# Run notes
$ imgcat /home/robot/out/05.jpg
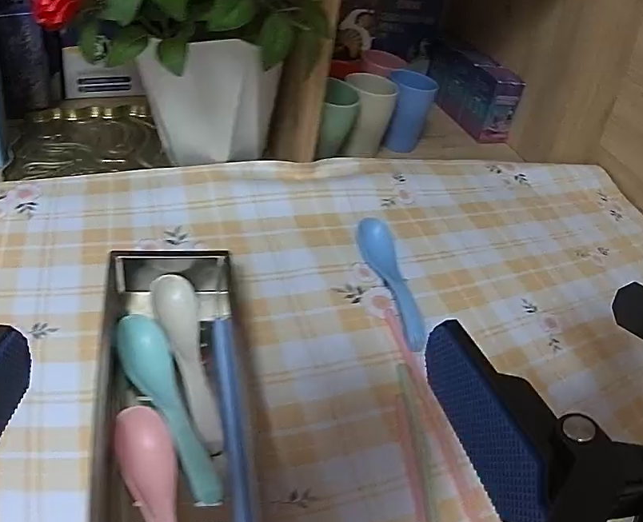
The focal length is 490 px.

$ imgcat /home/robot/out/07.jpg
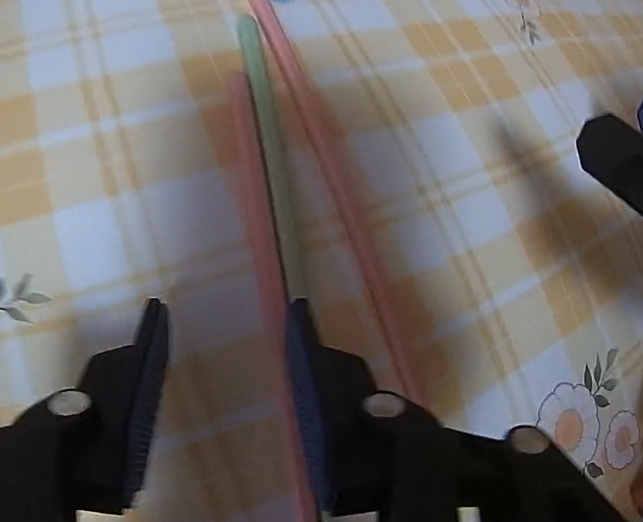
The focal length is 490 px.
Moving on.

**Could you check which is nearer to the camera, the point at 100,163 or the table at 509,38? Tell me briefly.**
The point at 100,163 is closer to the camera.

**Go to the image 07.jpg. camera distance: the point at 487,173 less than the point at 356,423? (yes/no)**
no

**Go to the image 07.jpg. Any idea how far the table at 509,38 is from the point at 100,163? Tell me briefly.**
Close to 8.3 inches.

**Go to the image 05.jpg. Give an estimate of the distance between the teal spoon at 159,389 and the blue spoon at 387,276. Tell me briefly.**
Roughly 8.8 inches in a straight line.

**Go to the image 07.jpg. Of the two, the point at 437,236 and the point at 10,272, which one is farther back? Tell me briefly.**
The point at 437,236 is more distant.

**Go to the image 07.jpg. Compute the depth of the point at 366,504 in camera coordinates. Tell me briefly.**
Depth: 2.9 inches.

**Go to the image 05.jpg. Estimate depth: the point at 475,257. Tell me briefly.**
It's roughly 20.0 inches from the lens.

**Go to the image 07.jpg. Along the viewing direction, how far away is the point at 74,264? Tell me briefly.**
Around 5.2 inches.

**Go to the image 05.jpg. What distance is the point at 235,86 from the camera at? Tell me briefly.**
18.0 inches.

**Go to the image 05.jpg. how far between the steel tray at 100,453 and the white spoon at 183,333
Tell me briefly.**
They're about 4.8 inches apart.

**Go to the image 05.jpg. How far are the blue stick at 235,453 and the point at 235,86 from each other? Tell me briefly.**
The distance is about 13.3 inches.

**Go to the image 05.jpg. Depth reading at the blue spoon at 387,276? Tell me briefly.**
I'd say 17.4 inches.

